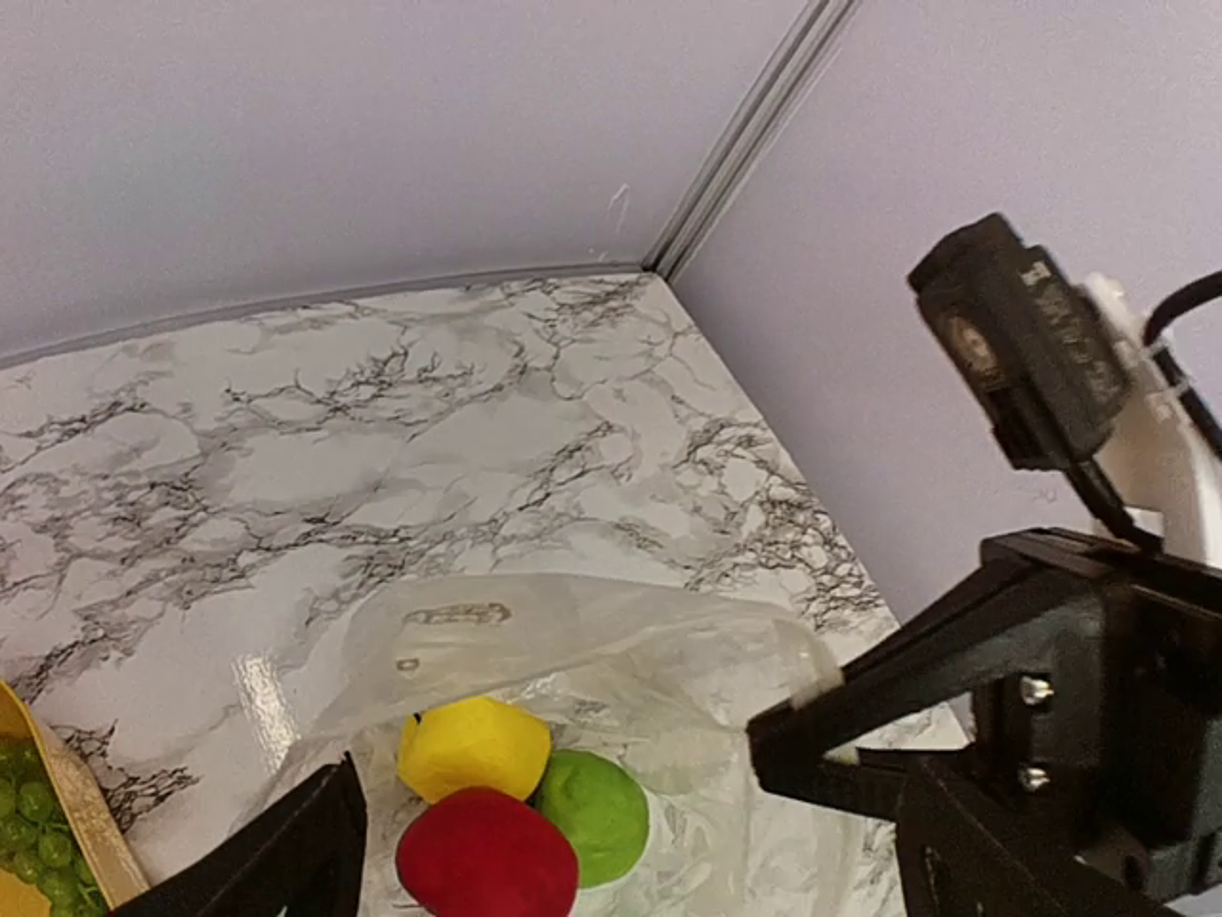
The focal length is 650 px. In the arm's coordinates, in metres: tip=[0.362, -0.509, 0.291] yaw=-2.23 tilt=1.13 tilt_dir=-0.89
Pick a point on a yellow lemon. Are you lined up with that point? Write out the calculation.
Yellow lemon: pixel (478, 740)
Spot straight below the gripper: (447, 845)
Error right in the image ≈ 0.017 m
Error up in the image ≈ 0.053 m
Image right, in the arm's axes = (cos(yaw), sin(yaw)) = (cos(-2.23), sin(-2.23)) = (-0.612, -0.790)
Image up, in the arm's axes = (-sin(yaw), cos(yaw)) = (0.790, -0.612)
Move = error right · image right + error up · image up = 0.017 · (-0.612, -0.790) + 0.053 · (0.790, -0.612) = (0.031, -0.046) m
Target = tip + move = (0.362, -0.509) + (0.031, -0.046) = (0.393, -0.555) m
Length of the move = √(0.031² + (-0.046)²) = 0.055 m
Lined up (within 0.02 m)? 0.055 ≥ 0.02, so no
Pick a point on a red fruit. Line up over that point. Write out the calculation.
Red fruit: pixel (482, 854)
Spot straight below the gripper: (447, 845)
Error right in the image ≈ 0.012 m
Error up in the image ≈ -0.003 m
Image right, in the arm's axes = (cos(yaw), sin(yaw)) = (cos(-2.23), sin(-2.23)) = (-0.612, -0.790)
Image up, in the arm's axes = (-sin(yaw), cos(yaw)) = (0.790, -0.612)
Move = error right · image right + error up · image up = 0.012 · (-0.612, -0.790) + (-0.003) · (0.790, -0.612) = (-0.010, -0.008) m
Target = tip + move = (0.362, -0.509) + (-0.010, -0.008) = (0.352, -0.517) m
Length of the move = √((-0.010)² + (-0.008)²) = 0.013 m
Already lined up (within 0.02 m)? 0.013 < 0.02, so yes
